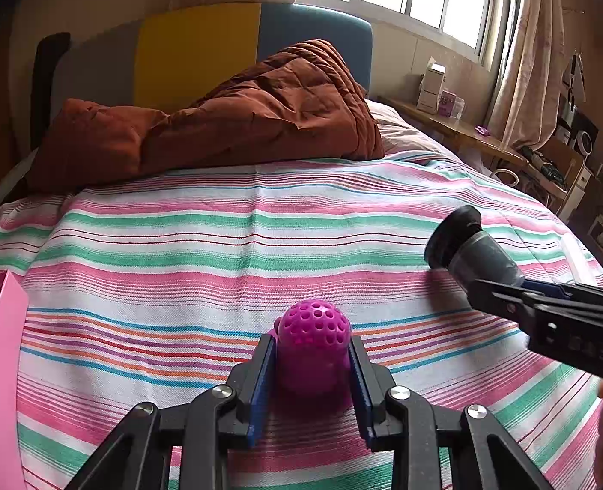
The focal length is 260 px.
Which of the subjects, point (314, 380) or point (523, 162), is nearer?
point (314, 380)

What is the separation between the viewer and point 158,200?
0.21m

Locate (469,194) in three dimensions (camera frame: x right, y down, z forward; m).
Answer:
(0.228, -0.076, 0.305)

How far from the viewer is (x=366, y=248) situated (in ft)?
0.64

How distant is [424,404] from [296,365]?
0.163 feet

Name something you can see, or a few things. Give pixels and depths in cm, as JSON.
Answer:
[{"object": "filter", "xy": [470, 252], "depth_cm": 14.7}, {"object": "striped bed", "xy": [239, 247], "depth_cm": 17.6}]

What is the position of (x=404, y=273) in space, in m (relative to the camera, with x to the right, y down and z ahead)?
(0.074, 0.020, 0.178)

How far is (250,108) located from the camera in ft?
0.85

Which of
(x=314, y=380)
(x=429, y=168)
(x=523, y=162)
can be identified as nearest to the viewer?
(x=314, y=380)

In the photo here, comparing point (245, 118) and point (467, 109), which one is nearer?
point (245, 118)

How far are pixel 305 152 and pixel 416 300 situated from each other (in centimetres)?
20.8

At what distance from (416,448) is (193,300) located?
129 millimetres

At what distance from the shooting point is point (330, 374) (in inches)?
3.67

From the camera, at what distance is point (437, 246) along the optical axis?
0.16m

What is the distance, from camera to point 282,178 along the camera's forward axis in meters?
0.25

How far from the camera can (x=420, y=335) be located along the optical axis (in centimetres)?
13.9

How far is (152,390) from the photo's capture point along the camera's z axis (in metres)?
0.09

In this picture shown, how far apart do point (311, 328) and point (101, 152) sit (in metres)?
0.27
